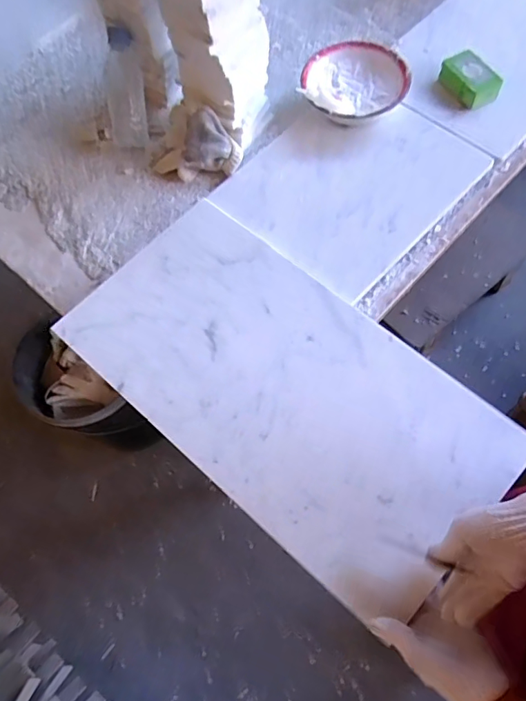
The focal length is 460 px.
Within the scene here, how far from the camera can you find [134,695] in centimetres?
116.4

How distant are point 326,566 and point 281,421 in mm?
188

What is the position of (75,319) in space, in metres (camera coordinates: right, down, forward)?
(-0.260, -0.036, 0.696)

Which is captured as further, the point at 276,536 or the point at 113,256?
the point at 113,256

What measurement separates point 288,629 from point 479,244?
131.1cm

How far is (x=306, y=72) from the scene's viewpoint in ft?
2.801

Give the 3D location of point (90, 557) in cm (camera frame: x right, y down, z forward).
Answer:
(-50.8, 62.3, 135.1)

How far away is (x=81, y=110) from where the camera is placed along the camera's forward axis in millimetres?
961

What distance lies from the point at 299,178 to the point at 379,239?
0.554 ft

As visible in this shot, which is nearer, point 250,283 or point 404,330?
point 250,283

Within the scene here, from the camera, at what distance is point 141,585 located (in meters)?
1.303

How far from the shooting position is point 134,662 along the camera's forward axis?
3.968 ft

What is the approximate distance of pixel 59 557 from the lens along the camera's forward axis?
4.449 feet

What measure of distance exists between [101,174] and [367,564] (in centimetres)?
76.4

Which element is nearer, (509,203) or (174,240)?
(174,240)

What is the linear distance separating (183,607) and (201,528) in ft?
0.731

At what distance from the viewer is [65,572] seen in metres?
1.334

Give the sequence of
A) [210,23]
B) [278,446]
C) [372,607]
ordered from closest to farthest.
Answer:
[372,607], [278,446], [210,23]

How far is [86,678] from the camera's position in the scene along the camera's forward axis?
1.174m

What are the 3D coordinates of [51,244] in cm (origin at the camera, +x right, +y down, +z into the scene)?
(-33.4, -16.0, 81.4)

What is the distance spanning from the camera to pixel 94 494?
1.420 meters

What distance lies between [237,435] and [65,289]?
0.372m

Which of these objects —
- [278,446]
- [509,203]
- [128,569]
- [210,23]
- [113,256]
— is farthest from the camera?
[509,203]
